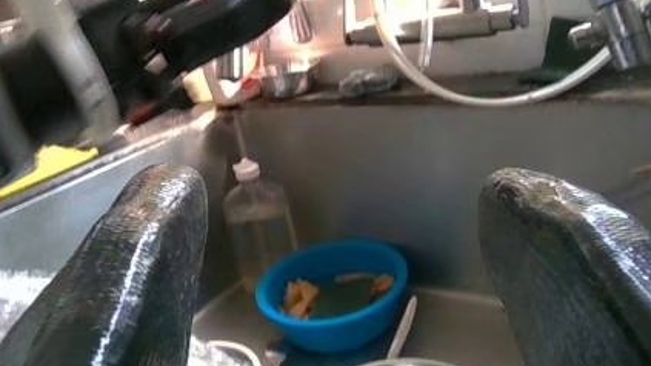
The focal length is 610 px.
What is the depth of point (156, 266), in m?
0.069
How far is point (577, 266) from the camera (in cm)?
7.0
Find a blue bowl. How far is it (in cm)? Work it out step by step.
Pixel: (319, 263)
Edge pixels: (275, 325), (403, 261)
Apparent size = sqrt((403 - 275)^2 + (325 - 261)^2) = 143 px
Physical size ≈ 15.4 cm
Depth = focal length * physical size / apparent size = 610 * 15.4 / 143 = 65.7 cm
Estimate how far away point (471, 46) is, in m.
0.615
